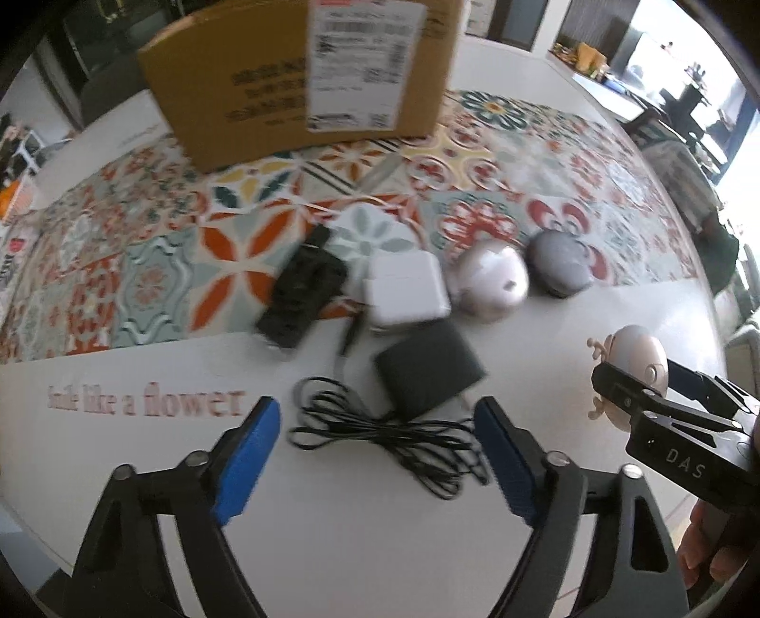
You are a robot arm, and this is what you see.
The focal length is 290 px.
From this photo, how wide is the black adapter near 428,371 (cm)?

5.2 cm.

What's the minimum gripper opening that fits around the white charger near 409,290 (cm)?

4.7 cm.

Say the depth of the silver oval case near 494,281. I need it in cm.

16.6 cm.

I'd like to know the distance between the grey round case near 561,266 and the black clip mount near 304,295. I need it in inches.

6.9 in.

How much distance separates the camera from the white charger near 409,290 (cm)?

16.3 cm.

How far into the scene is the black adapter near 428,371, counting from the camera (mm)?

151 mm.

